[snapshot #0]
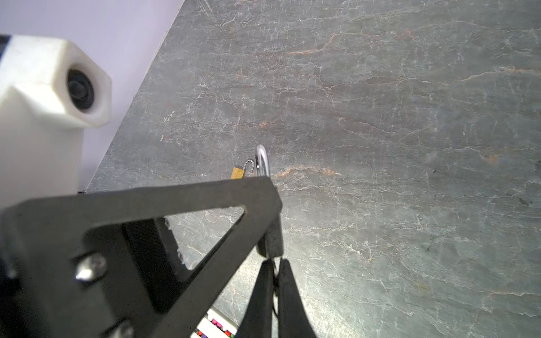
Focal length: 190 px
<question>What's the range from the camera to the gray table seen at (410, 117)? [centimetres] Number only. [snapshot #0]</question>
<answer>33.5</answer>
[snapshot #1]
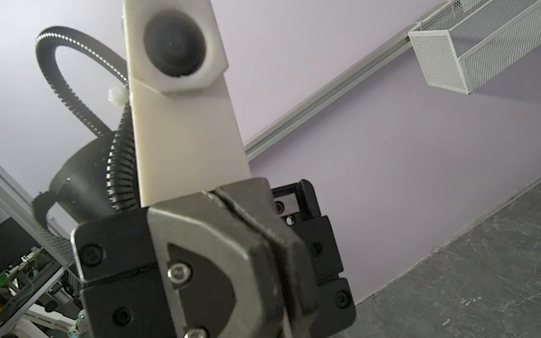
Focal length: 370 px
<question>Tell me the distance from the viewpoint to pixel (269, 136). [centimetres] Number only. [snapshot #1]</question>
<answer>70.4</answer>
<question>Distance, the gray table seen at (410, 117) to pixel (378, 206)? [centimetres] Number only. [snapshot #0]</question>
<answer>15.9</answer>
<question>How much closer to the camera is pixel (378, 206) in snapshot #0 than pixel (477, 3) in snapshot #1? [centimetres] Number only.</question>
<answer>35.7</answer>
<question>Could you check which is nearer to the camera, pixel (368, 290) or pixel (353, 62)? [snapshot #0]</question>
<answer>pixel (368, 290)</answer>
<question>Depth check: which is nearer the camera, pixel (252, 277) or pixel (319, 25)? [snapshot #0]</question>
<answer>pixel (252, 277)</answer>
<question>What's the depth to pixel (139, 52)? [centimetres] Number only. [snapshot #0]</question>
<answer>56.6</answer>
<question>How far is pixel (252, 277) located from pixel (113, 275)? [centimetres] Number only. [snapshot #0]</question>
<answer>32.6</answer>
